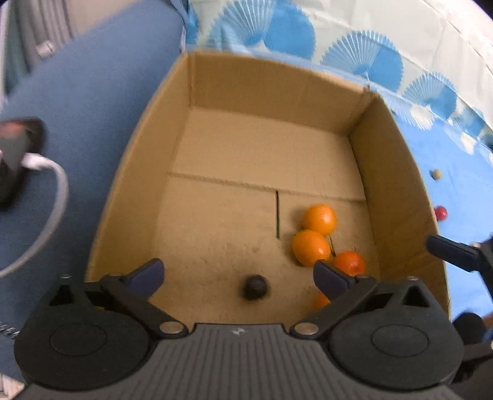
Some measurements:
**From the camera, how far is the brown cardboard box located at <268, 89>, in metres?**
0.292 metres

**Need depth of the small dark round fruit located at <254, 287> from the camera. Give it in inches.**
8.1 inches

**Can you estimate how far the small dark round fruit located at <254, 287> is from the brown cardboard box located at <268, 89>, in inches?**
10.1 inches

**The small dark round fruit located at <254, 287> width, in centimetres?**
2.7 centimetres

